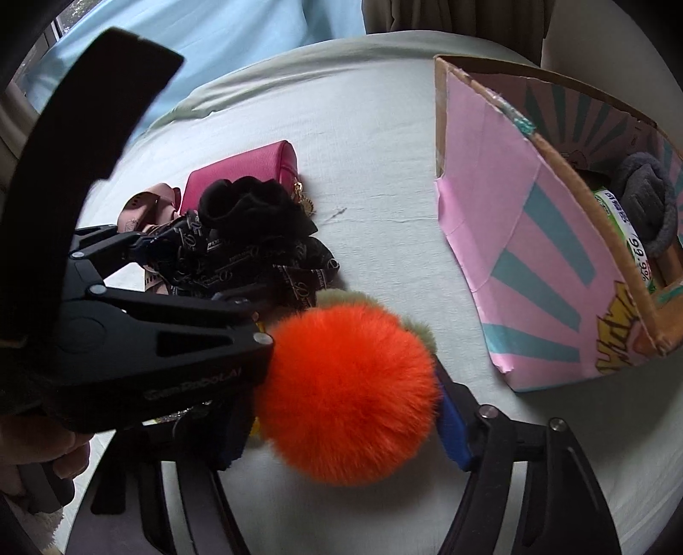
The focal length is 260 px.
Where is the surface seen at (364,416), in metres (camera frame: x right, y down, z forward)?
(0.006, 0.035, 0.066)

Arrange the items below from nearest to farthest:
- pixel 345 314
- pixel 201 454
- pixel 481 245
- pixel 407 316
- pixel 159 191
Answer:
1. pixel 201 454
2. pixel 345 314
3. pixel 481 245
4. pixel 407 316
5. pixel 159 191

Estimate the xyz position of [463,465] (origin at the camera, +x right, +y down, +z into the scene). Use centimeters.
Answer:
(3.6, 5.3, 5.9)

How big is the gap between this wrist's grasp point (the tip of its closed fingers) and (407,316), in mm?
40

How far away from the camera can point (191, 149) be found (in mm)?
283

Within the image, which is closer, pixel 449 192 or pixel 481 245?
pixel 481 245

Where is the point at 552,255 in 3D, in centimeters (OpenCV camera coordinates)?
(6.4, -1.0, 6.1)

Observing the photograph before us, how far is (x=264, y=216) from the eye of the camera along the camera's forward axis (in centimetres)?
12.2

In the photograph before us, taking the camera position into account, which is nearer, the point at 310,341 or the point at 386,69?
the point at 310,341

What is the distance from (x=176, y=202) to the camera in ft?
0.567

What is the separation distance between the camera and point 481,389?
10.7 centimetres

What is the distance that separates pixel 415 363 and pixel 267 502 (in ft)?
0.358

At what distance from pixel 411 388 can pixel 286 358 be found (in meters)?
0.038

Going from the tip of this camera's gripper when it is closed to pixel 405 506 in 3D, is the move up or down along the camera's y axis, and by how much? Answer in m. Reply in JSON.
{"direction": "down", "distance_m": 0.064}

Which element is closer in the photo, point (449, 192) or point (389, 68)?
point (449, 192)

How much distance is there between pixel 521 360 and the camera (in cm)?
9.1

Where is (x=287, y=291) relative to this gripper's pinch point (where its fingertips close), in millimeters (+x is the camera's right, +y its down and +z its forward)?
(-29, -35, 5)

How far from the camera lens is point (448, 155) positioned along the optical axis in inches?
4.82

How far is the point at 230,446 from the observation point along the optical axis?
2.49 inches

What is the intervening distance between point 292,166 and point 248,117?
207mm

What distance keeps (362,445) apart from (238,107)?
0.450m

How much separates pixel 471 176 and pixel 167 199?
0.683ft

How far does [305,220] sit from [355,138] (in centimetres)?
12.7

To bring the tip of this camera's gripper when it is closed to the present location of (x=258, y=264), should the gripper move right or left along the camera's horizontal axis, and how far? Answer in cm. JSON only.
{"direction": "left", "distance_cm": 4.3}

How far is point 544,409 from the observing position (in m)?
0.092

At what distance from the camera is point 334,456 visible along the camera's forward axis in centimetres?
6.4

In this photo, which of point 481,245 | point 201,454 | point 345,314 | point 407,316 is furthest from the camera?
point 407,316
